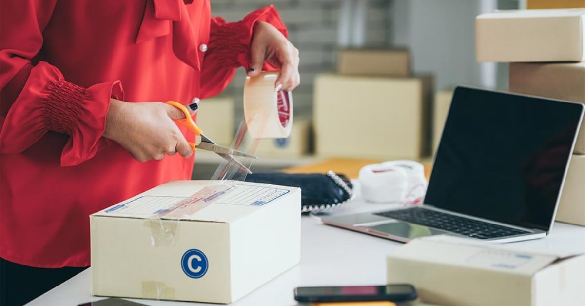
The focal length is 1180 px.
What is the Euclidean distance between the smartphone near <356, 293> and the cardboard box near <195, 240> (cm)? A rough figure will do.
roughly 21 cm
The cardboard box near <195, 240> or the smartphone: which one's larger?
the cardboard box
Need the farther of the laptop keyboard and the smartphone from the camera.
the laptop keyboard
